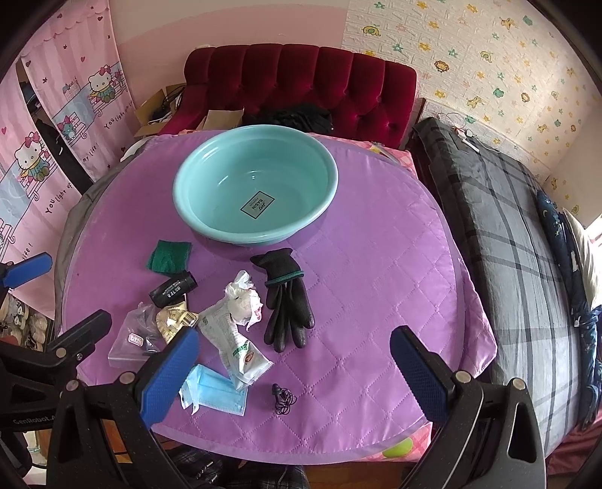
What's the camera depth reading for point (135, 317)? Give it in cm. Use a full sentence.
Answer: In this image, the depth of point (135, 317) is roughly 28.2 cm.
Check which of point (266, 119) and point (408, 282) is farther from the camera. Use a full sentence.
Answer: Comparing point (408, 282) and point (266, 119), the more distant object is point (266, 119).
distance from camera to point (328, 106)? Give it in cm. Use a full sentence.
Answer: The distance from the camera to point (328, 106) comes out to 99.2 cm.
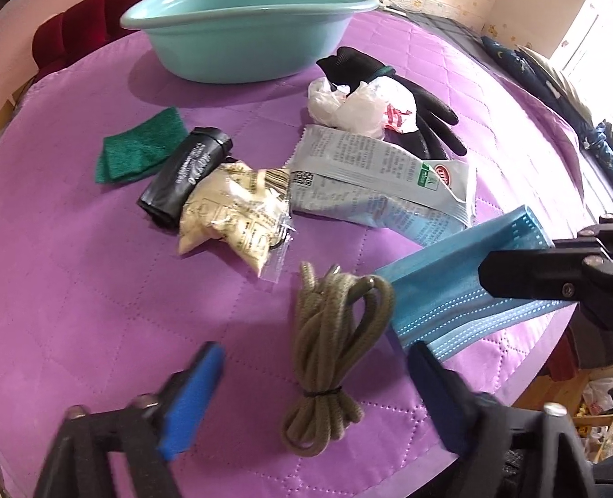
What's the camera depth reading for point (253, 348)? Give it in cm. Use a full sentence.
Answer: In this image, the depth of point (253, 348) is roughly 13.9 cm.
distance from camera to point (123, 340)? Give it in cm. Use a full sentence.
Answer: The distance from the camera to point (123, 340) comes out to 12.9 cm.
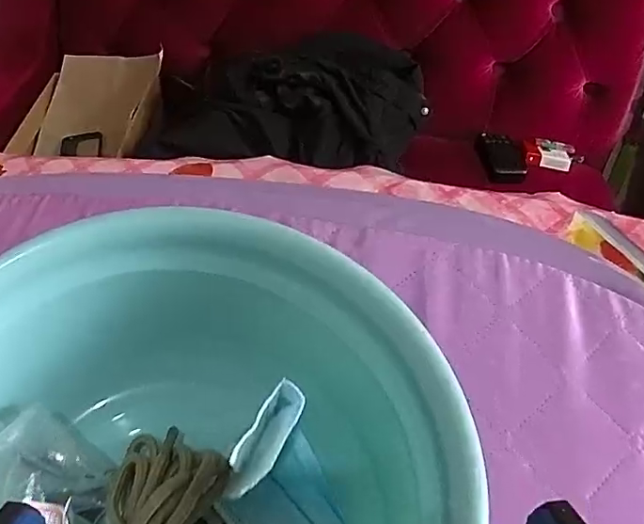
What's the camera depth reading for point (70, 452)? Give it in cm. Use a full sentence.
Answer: In this image, the depth of point (70, 452) is roughly 24.9 cm.
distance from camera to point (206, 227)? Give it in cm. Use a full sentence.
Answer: The distance from the camera to point (206, 227) comes out to 27.4 cm.
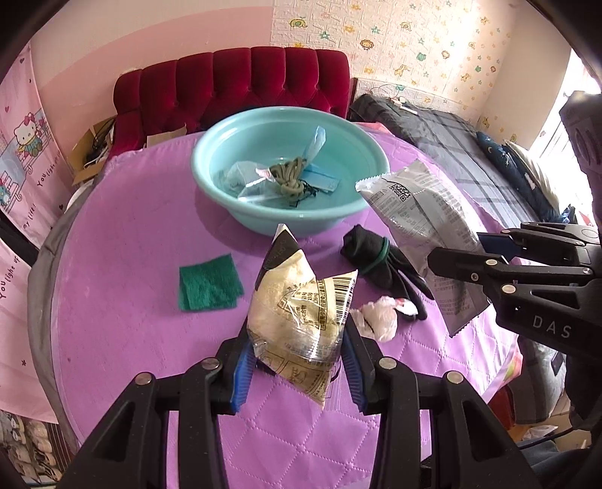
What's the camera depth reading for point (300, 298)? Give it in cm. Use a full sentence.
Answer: In this image, the depth of point (300, 298) is roughly 10.0 cm.
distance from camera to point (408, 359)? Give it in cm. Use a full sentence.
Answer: The distance from the camera to point (408, 359) comes out to 24.6 cm.
